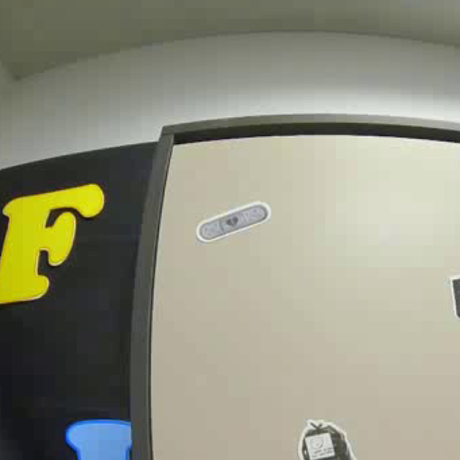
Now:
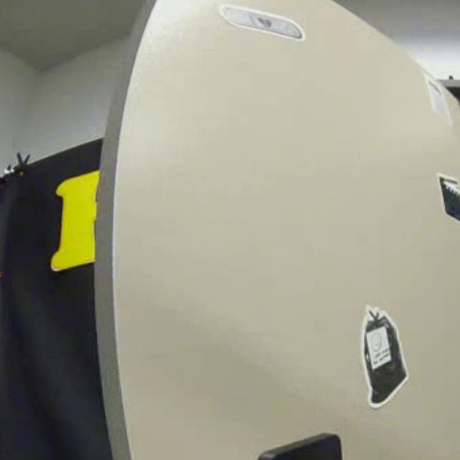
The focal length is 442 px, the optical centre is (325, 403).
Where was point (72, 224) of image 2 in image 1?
[14, 252]
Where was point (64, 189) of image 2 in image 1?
[11, 209]
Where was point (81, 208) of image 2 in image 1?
[29, 236]
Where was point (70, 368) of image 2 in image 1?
out of view
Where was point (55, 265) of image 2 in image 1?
out of view
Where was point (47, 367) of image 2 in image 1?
out of view
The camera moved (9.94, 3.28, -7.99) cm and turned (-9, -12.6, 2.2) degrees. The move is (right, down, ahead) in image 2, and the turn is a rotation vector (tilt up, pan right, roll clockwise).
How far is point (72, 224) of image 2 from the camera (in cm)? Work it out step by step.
Match in image 1: (14, 252)
Lens distortion: too large to triangulate
Depth: about 83.8 cm
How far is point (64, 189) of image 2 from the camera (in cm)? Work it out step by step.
Match in image 1: (11, 209)
Lens distortion: too large to triangulate
Depth: about 82.6 cm
